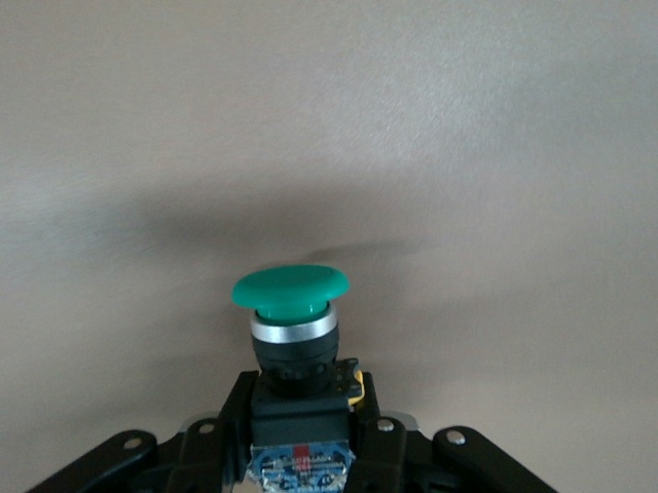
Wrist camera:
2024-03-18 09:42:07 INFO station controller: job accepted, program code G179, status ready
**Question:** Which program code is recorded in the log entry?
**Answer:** The program code recorded in the log entry is G179.

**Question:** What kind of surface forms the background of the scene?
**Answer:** A plain, greyish-beige surface

**Question:** Quick one: depth of the green cap seen at 290,288? A rough figure will do.
**Answer:** 12 cm

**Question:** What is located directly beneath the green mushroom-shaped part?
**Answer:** A silver-coloured ring is directly beneath the green mushroom-shaped part.

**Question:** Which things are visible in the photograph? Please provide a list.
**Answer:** Green push button, black gripper parts, screws, circuit board

